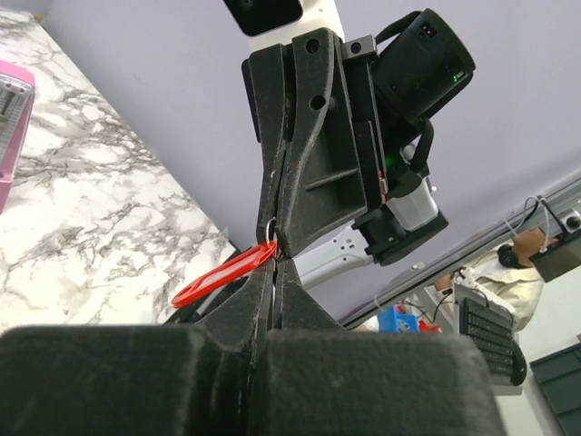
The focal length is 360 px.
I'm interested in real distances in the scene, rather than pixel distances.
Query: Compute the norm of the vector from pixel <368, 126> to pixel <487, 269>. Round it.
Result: 154cm
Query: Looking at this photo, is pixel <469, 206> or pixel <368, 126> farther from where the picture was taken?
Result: Pixel <469, 206>
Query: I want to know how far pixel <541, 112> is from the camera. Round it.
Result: 66cm
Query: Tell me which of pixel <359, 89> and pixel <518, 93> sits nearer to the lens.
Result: Pixel <359, 89>
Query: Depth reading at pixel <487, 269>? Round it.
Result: 150cm
